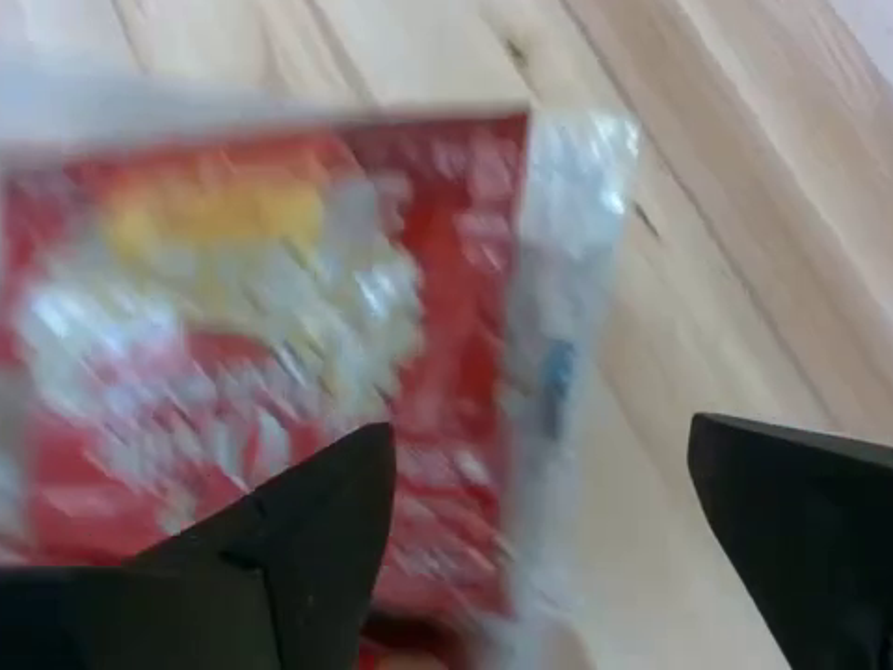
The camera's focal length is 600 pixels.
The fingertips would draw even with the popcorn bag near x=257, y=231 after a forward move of 5.9 cm.
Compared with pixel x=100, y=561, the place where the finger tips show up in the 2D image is higher.
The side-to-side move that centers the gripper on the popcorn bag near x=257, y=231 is 6.9 cm to the left.
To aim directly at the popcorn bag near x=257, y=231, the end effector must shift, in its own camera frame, up.
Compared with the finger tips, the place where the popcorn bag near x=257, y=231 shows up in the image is higher.
